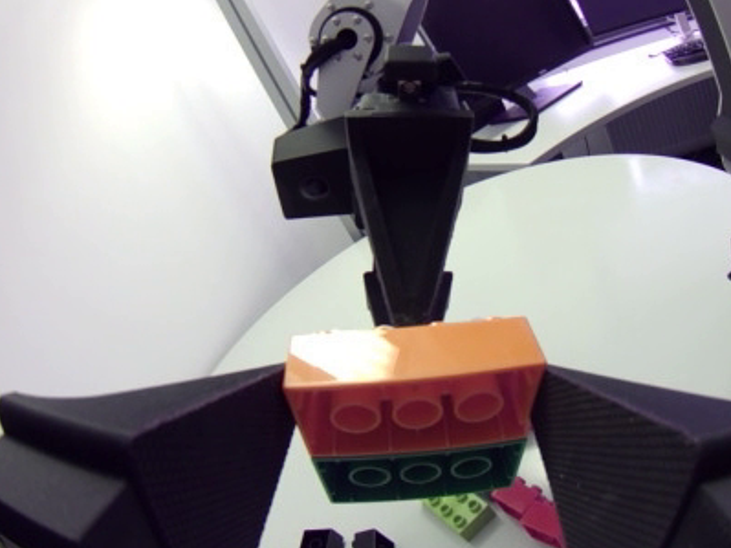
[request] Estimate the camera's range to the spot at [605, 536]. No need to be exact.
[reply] Around 2 in
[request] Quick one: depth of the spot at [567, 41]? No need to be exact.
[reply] Around 46 in
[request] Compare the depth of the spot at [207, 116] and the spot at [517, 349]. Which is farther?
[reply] The spot at [207, 116]
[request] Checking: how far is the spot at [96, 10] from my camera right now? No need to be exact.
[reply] Around 27 in
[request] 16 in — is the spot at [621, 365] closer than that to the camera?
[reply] Yes
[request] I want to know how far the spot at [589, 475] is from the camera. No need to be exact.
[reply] Around 3 in
